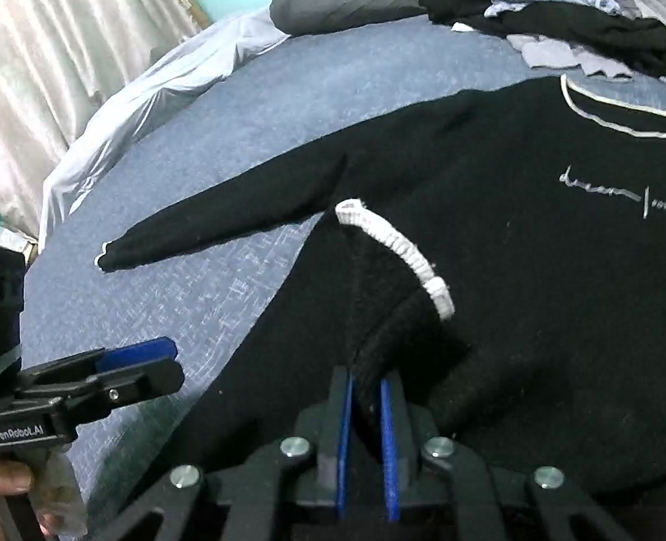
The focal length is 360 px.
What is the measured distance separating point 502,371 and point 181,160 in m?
0.623

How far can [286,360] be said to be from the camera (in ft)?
0.761

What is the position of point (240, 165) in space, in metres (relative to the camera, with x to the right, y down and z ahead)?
(-0.128, -0.145, 0.463)

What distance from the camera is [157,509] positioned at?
56mm

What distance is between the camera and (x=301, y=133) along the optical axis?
17.86 inches

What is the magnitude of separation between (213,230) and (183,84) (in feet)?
2.763

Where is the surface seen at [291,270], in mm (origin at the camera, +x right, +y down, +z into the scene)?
(-33, 0, 281)

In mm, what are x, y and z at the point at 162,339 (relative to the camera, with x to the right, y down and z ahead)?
(-119, 46, 221)

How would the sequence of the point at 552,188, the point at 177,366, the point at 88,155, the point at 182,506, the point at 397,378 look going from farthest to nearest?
the point at 88,155 > the point at 552,188 > the point at 177,366 > the point at 397,378 > the point at 182,506

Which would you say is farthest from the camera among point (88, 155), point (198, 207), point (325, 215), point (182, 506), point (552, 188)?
point (88, 155)

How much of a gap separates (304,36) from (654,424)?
1.239m

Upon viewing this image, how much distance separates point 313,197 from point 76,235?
2.054 feet

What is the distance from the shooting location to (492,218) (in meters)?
0.229

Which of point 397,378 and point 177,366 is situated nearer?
point 397,378

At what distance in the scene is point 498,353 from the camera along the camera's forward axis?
171 mm

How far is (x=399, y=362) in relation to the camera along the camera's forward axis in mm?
115

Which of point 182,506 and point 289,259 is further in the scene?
point 289,259

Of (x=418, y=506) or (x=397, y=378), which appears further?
(x=397, y=378)

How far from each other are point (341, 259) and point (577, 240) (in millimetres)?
168

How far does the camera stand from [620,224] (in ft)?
0.599

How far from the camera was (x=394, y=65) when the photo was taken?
518mm

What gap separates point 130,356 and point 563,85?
477 millimetres

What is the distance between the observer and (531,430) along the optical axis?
5.49 inches
